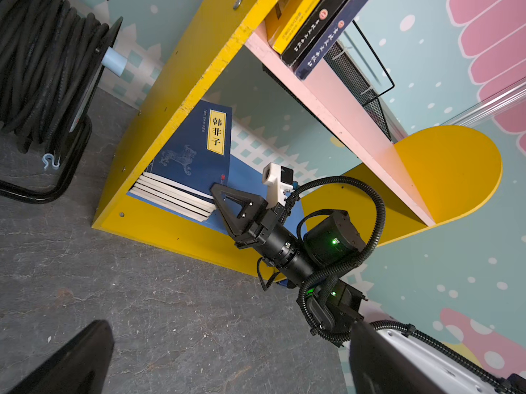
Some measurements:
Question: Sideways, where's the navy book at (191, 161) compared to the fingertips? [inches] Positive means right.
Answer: -2.2

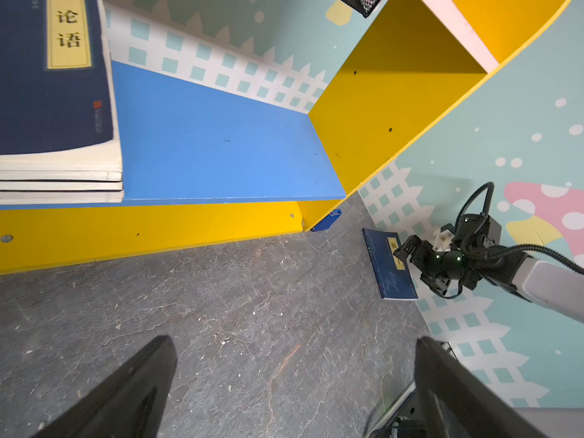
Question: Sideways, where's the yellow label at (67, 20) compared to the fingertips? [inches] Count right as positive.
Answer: -7.8

